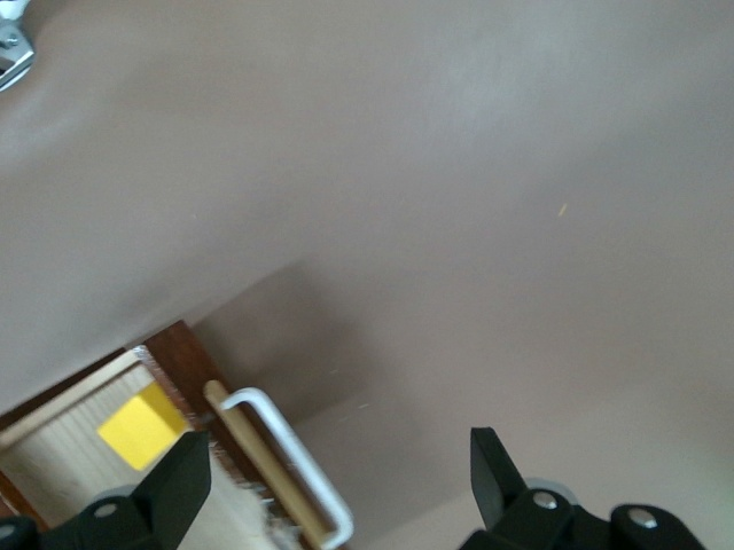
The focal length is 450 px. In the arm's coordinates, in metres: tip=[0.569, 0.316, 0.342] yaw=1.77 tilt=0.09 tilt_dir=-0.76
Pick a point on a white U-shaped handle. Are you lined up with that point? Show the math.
White U-shaped handle: pixel (266, 409)
Spot straight below the gripper: (379, 279)
Gap right in the picture ≈ -0.093 m
Gap up in the picture ≈ -0.089 m
Picture right, in the arm's axes = (cos(yaw), sin(yaw)) = (cos(1.77), sin(1.77)) = (-0.198, 0.980)
Picture up, in the arm's axes = (-sin(yaw), cos(yaw)) = (-0.980, -0.198)
Move = gap right * picture right + gap up * picture up = -0.093 * (-0.198, 0.980) + (-0.089) * (-0.980, -0.198) = (0.106, -0.074) m
Goal = tip + move = (0.569, 0.316) + (0.106, -0.074) = (0.675, 0.242) m
Length of the move = sqrt(0.106^2 + (-0.074)^2) = 0.129 m
Lined up (within 0.02 m)? 0.129 >= 0.02, so no
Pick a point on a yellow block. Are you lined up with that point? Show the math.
Yellow block: pixel (146, 424)
Spot straight below the gripper: (379, 279)
Gap right in the picture ≈ -0.186 m
Gap up in the picture ≈ -0.091 m
Picture right, in the arm's axes = (cos(yaw), sin(yaw)) = (cos(1.77), sin(1.77)) = (-0.198, 0.980)
Picture up, in the arm's axes = (-sin(yaw), cos(yaw)) = (-0.980, -0.198)
Move = gap right * picture right + gap up * picture up = -0.186 * (-0.198, 0.980) + (-0.091) * (-0.980, -0.198) = (0.126, -0.164) m
Goal = tip + move = (0.569, 0.316) + (0.126, -0.164) = (0.695, 0.152) m
Length of the move = sqrt(0.126^2 + (-0.164)^2) = 0.207 m
Lined up (within 0.02 m)? 0.207 >= 0.02, so no
